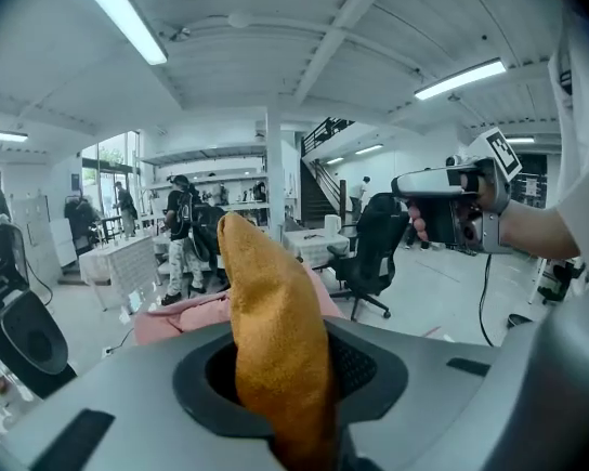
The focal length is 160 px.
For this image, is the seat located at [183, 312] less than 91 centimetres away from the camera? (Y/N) Y
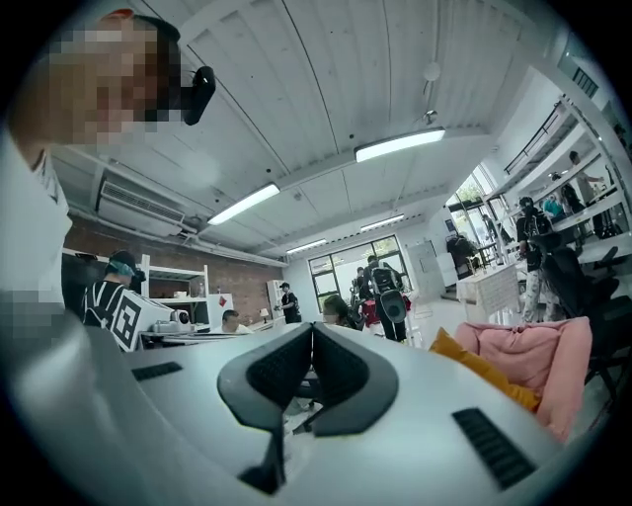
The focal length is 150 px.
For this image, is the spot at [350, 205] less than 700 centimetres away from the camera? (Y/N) Y
